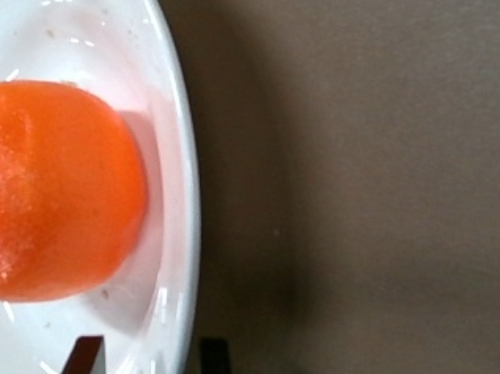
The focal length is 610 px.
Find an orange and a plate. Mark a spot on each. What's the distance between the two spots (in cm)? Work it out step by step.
Orange: pixel (36, 175), depth ~ 17.2 cm
Plate: pixel (47, 0), depth ~ 23.9 cm
Difference across the image ~ 6.7 cm
Depth difference = 23.9 - 17.2 = 6.7 cm
Total distance = sqrt(difference across the image**2 + depth difference**2) = sqrt(6.7**2 + 6.7**2) = 9.5 cm
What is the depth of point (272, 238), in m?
0.17
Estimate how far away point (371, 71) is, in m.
0.15
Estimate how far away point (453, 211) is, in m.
0.14
